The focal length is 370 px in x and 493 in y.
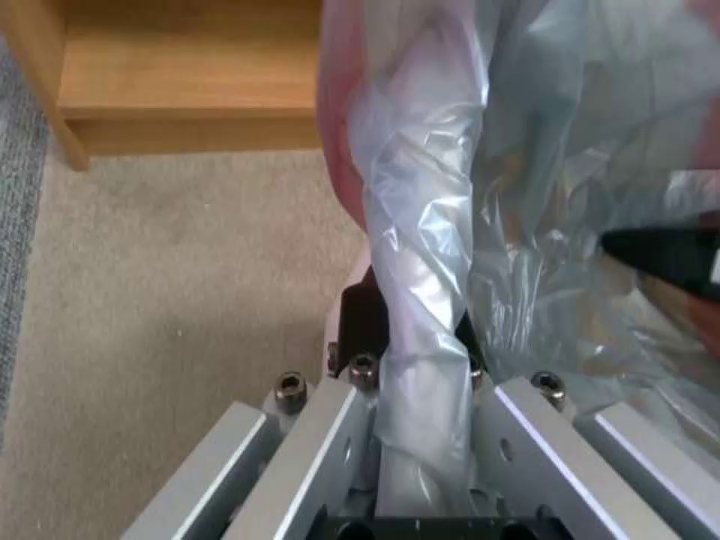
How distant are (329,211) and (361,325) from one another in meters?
0.354

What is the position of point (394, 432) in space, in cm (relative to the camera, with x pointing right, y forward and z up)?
(0.9, 9.1, -3.0)

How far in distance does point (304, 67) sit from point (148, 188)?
0.211m

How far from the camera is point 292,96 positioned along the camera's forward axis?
16.77 inches

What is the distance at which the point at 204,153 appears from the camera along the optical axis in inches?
17.63

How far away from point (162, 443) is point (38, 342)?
0.139m

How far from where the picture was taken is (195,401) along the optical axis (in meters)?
0.346

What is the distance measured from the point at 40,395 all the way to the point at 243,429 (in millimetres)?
361

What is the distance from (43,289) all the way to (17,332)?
0.036 meters

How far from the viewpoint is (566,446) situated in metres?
0.071

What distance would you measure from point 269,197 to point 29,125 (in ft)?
0.897

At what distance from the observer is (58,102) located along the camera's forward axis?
0.351 meters

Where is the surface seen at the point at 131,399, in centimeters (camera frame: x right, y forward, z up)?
(-21.3, 33.8, -9.0)

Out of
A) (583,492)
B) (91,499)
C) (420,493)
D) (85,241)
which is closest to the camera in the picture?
(583,492)

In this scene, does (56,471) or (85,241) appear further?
(85,241)

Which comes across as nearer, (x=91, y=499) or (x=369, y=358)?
(x=369, y=358)

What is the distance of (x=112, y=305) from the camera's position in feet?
1.195

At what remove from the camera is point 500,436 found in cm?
8.4

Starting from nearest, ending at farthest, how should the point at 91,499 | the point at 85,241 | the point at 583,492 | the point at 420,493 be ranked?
1. the point at 583,492
2. the point at 420,493
3. the point at 91,499
4. the point at 85,241

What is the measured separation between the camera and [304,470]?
0.069 m

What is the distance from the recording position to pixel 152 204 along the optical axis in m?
0.411

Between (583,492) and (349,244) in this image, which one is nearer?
(583,492)

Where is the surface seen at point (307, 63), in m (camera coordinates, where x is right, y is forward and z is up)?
(-0.065, 0.450, 0.191)
